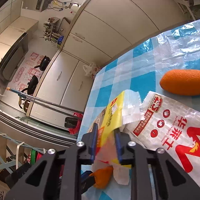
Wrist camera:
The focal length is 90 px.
What distance is the surface at 103,144 from the camera at in m? Tell me briefly.
Answer:
I'd say 0.101 m.
is the surface at 139,85 nearer to camera compared to the surface at 160,74
Return a boolean.
Answer:
False
distance the surface at 37,139 and the surface at 103,144
Give it in m. Tell me briefly.
Answer:
It comes to 0.610 m.
What's the range from the camera to the surface at 37,139 in m? Tell me briefly.
Answer:
0.491 m from the camera.
Can you measure the surface at 65,132 to the surface at 55,49 in m? Tell me briefly.
Answer:
Roughly 1.636 m in a straight line.
quick check: the surface at 80,88 or the surface at 65,132 closer to cam? Tell me briefly.
Answer:
The surface at 65,132.
What is the direct line distance between the surface at 80,88 and the surface at 139,85 in m? Tell me briefly.
Answer:
About 1.226 m, straight-line.
